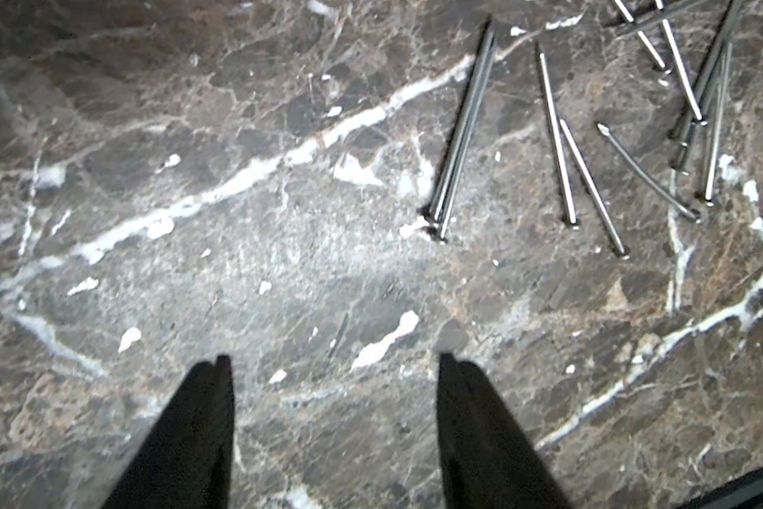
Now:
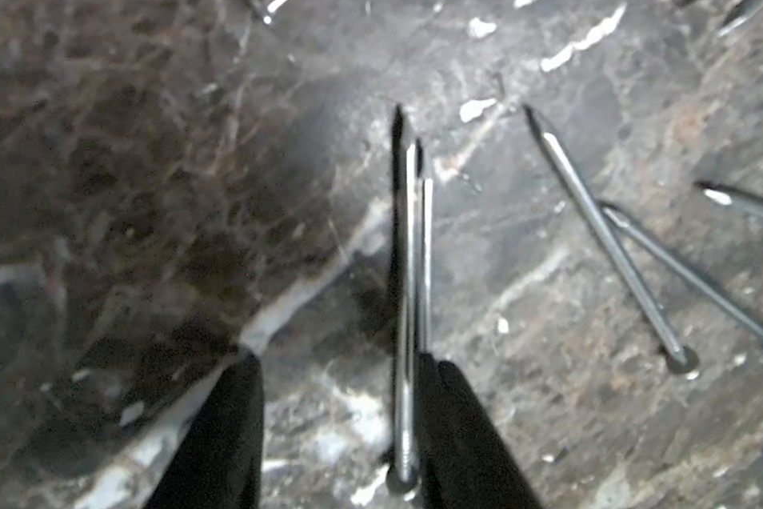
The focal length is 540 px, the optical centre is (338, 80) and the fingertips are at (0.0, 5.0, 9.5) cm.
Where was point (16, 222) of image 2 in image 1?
out of view
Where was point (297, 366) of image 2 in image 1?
[408, 126]
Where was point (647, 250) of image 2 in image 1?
[568, 147]
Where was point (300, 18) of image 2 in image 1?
out of view
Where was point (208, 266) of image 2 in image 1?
[396, 50]
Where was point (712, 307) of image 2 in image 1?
[590, 202]
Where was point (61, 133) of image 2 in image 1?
out of view
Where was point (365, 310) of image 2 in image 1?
[445, 111]
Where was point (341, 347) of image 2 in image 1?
[428, 126]
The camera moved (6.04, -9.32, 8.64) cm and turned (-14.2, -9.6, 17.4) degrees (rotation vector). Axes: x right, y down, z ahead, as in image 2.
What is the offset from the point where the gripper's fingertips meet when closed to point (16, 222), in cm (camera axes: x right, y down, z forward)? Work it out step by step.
Match in image 1: out of view, so can't triangulate
Estimated depth ≈ 7.8 cm
Right of the camera ≈ -4.7 cm
Down from the camera ≈ 1.9 cm
Offset = (right, down, depth) - fingertips = (-4.7, 1.9, 7.8) - (0.0, 5.0, 9.5) = (-4.7, -3.1, -1.7) cm
If I closed now, would that point be between the fingertips? no
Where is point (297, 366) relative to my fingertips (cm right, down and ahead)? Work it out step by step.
Match in image 1: (408, 126)
Lens distortion: small
With the camera's turn undone = (408, 126) rotated by (14.2, 9.6, -17.4) degrees = (494, -47)
Parallax in y = -47 - 366 = -413 px
Pixels from centre = -47 - 80 = -127 px
Depth = (focal length * move down - pixels from centre * move ahead) / parallax = (540 * (-9.32) - (-127) * 8.64) / (-413) = (-5032.8 - (-1097.28)) / (-413) = -3935.52 / (-413) = 9.5 cm
Right of the camera ≈ -0.7 cm
Down from the camera ≈ 4.7 cm
Offset = (right, down, depth) - fingertips = (-0.7, 4.7, 9.5) - (0.0, 5.0, 9.5) = (-0.7, -0.3, 0.0) cm
If I closed now, would that point be between the fingertips? yes
